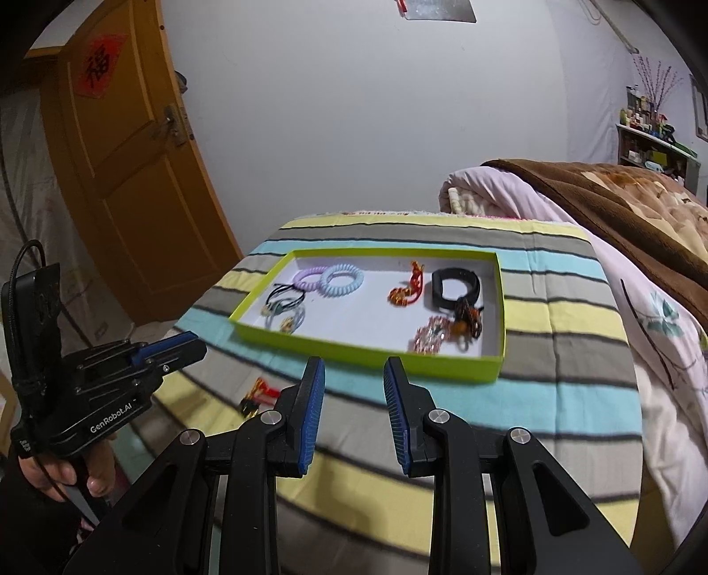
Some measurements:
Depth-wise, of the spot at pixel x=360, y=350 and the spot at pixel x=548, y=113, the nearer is the spot at pixel x=360, y=350.
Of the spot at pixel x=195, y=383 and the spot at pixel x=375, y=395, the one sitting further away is the spot at pixel x=195, y=383.
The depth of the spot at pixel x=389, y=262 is 34.1 cm.
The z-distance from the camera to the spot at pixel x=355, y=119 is 107.7 cm.
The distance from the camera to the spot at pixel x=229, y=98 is 94.5 cm.
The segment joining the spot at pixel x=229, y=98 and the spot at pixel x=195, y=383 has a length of 131.5 cm.
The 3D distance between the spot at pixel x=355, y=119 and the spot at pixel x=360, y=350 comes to 122.5 cm.
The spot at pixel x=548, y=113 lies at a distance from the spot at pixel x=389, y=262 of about 163.5 cm.
